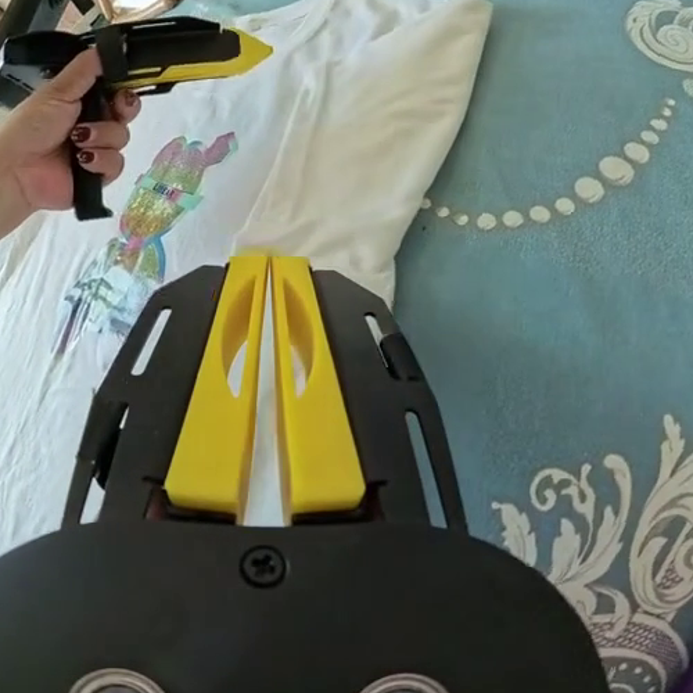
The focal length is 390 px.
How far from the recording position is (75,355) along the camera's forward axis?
0.391 meters

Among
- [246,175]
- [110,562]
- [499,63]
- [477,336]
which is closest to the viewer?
[110,562]

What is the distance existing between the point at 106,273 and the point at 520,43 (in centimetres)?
54.6

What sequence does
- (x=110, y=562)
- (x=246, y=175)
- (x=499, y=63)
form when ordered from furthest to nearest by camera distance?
(x=246, y=175) → (x=499, y=63) → (x=110, y=562)

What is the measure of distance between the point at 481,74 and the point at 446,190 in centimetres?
14.3

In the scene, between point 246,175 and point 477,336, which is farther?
point 246,175

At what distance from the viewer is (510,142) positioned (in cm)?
27.8

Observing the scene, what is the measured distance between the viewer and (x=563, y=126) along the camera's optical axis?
0.263m

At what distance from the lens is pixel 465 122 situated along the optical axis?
29.8cm

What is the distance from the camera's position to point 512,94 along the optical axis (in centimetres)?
28.8

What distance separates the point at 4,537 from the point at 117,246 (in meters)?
0.403

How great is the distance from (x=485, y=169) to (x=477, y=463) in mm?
212

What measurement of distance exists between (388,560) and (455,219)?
0.873ft

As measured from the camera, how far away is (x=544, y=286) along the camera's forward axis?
0.242 m

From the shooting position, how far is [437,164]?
295 mm

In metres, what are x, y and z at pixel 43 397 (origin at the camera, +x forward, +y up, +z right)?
(0.389, -0.080, -0.366)

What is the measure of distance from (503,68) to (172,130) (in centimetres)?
45.9

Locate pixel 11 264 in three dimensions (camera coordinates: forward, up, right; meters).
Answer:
(0.571, 0.138, -0.656)

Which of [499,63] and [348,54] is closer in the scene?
[499,63]

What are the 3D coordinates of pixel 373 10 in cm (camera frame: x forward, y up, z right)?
(38.6, 42.3, 5.7)

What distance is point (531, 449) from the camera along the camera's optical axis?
21.9 centimetres

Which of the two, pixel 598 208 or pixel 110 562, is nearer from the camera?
pixel 110 562

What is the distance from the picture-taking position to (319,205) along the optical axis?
0.328 meters
